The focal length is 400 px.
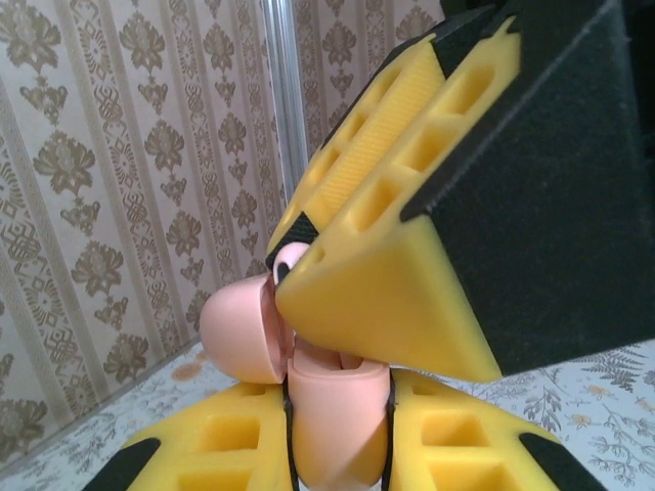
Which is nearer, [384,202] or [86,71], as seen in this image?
[384,202]

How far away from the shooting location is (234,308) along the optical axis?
3.00 inches

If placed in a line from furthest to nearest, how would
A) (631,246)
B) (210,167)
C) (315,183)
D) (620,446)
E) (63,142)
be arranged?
(210,167) → (63,142) → (620,446) → (315,183) → (631,246)

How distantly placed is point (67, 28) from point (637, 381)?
0.773 metres

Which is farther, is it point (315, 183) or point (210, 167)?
point (210, 167)

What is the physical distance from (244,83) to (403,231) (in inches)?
28.51

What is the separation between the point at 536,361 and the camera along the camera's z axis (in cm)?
6.6

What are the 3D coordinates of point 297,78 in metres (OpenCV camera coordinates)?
(-0.065, -0.322, 0.763)

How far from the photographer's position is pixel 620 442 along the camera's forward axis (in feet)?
1.262

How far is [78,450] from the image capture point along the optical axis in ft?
1.420

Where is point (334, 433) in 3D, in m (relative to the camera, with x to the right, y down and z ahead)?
(0.001, 0.033, 0.070)

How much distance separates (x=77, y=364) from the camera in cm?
49.9

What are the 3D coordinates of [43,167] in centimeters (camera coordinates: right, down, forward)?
(-32.5, -8.9, 44.5)

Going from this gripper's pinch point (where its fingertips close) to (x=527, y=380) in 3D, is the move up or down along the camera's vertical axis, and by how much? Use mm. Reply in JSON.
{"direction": "down", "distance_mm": 127}

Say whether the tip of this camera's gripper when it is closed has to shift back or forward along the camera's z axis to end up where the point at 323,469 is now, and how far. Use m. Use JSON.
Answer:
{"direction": "back", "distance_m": 0.023}

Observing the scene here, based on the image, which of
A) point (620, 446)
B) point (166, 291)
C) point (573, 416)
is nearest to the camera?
point (620, 446)

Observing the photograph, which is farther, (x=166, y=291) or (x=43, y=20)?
(x=166, y=291)

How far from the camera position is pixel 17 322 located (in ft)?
1.438

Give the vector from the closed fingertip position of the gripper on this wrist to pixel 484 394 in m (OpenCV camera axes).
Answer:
(0.177, 0.139, 0.369)

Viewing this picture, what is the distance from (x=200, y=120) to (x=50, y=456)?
0.481m

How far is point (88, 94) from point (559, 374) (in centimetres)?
66.6

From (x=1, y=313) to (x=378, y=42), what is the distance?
0.653m

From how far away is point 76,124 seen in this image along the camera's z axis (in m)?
0.470

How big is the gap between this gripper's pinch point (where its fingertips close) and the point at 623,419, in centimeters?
46.0

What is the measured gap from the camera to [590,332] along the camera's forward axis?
0.214 feet

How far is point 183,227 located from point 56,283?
0.195 metres

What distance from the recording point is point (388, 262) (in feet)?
0.191
